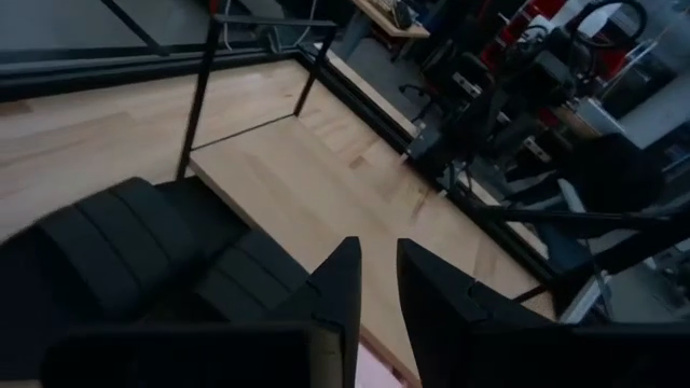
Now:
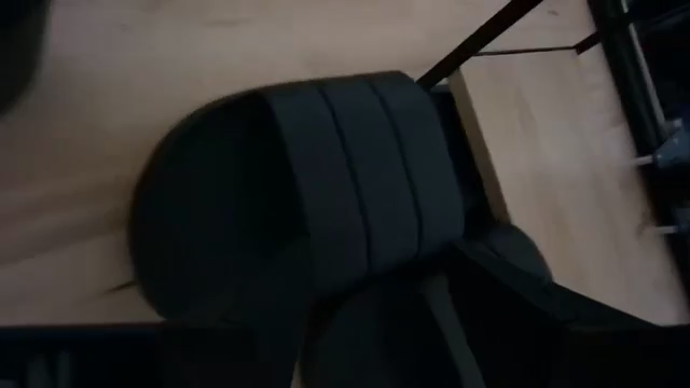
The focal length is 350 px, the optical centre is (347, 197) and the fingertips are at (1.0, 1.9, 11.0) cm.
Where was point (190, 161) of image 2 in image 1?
out of view
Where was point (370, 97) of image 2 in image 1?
[114, 200]
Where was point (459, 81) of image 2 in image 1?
[196, 165]
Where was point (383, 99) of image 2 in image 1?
[122, 197]
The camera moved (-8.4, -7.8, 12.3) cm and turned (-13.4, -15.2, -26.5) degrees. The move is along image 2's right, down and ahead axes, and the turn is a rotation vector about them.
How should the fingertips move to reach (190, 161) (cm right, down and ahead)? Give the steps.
In image 1: out of view, so can't triangulate
Depth by eye ≈ 14.3 cm
Right of the camera = (x − centre x) × depth / focal length = (190 − 347) × 14.3 / 350 = -6.4 cm
Down from the camera = (y − centre y) × depth / focal length = (161 − 197) × 14.3 / 350 = -1.5 cm
From the fingertips = (right, down, depth) − fingertips = (-6.4, -1.5, 14.3) − (1.0, 1.9, 11.0) = (-7.4, -3.4, 3.3) cm
Between the fingers? no
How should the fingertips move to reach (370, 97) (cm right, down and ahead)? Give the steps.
In image 1: (114, 200)
Lens distortion: small
With the camera's turn undone = (114, 200) rotated by (13.4, 15.2, 26.5) degrees = (258, 45)
Disparity in x = 258 − 370 = -112 px
Pixels from centre = 258 − 347 = -89 px
Depth = (focal length × move right − pixels from centre × move ahead) / disparity = (350 × (-8.4) − (-89) × 12.3) / (-112) = (-2940 − (-1094.7)) / (-112) = -1845.3 / (-112) = 16.5 cm
Right of the camera = (x − centre x) × depth / focal length = (370 − 347) × 16.5 / 350 = 1.1 cm
Down from the camera = (y − centre y) × depth / focal length = (97 − 197) × 16.5 / 350 = -4.7 cm
From the fingertips = (right, down, depth) − fingertips = (1.1, -4.7, 16.5) − (1.0, 1.9, 11.0) = (0.1, -6.6, 5.5) cm
Between the fingers? no
